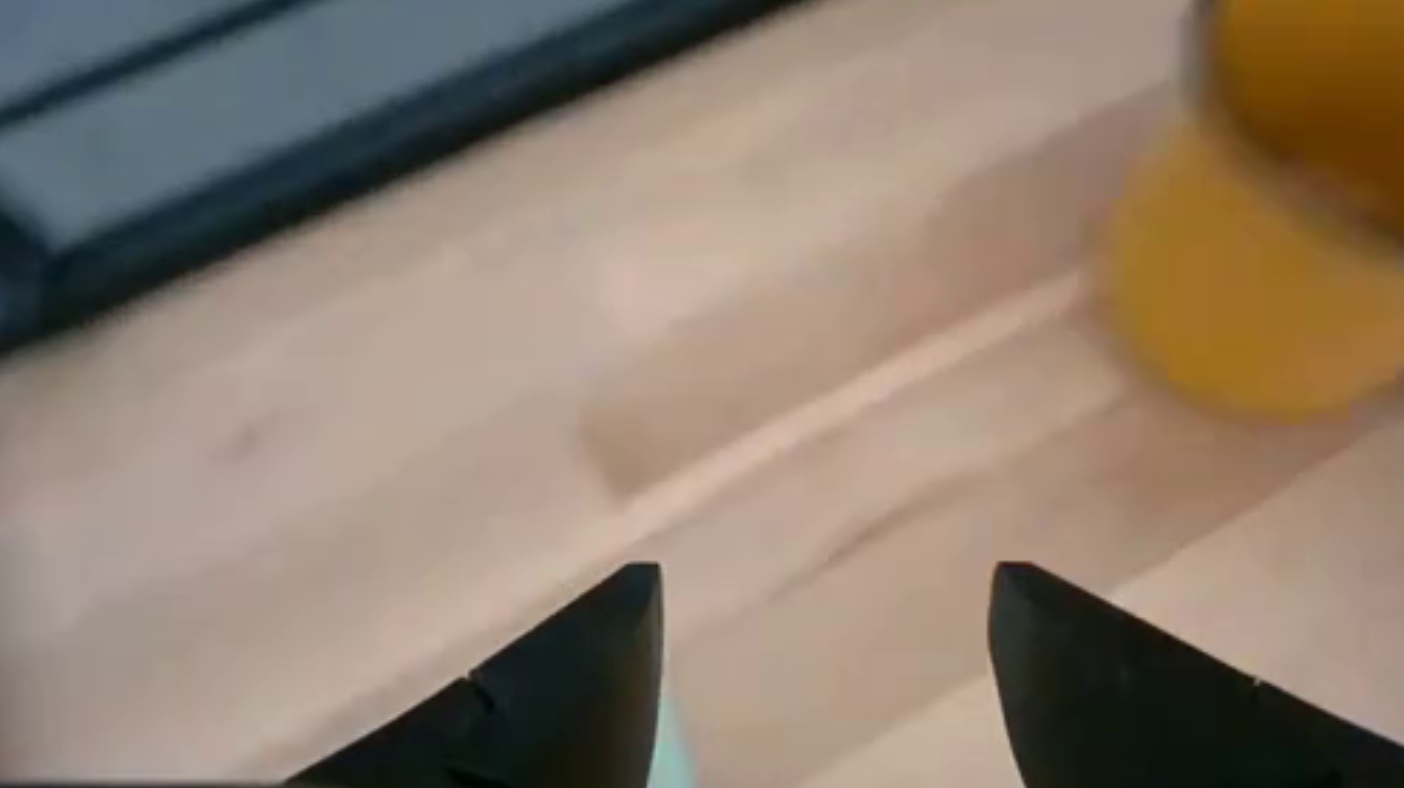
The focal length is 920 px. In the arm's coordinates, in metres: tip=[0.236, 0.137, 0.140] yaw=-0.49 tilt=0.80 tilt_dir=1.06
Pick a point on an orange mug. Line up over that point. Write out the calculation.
Orange mug: pixel (1343, 279)
Spot straight below the gripper: (749, 765)
Offset right in the image ≈ 0.142 m
Offset up in the image ≈ 0.103 m
Image right, in the arm's axes = (cos(yaw), sin(yaw)) = (cos(-0.49), sin(-0.49)) = (0.882, -0.471)
Image up, in the arm's axes = (-sin(yaw), cos(yaw)) = (0.471, 0.882)
Move = offset right × image right + offset up × image up = 0.142 × (0.882, -0.471) + 0.103 × (0.471, 0.882) = (0.174, 0.024) m
Goal = tip + move = (0.236, 0.137) + (0.174, 0.024) = (0.410, 0.161) m
Length of the move = √(0.174² + 0.024²) = 0.176 m
Lined up before the move (within 0.02 m)? 0.176 ≥ 0.02, so no
